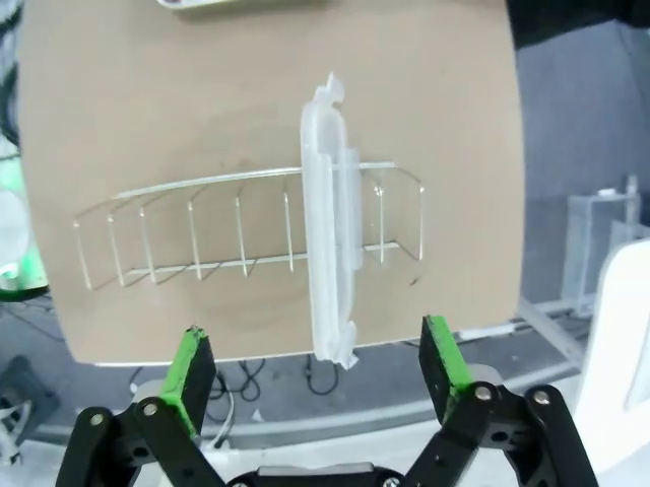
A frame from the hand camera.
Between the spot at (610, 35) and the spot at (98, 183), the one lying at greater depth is the spot at (610, 35).
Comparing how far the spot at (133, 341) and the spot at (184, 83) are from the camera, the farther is the spot at (133, 341).
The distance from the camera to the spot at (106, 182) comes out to 35.4 cm.
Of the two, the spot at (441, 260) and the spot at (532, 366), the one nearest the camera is the spot at (441, 260).
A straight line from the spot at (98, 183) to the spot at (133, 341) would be 19.5 cm long.
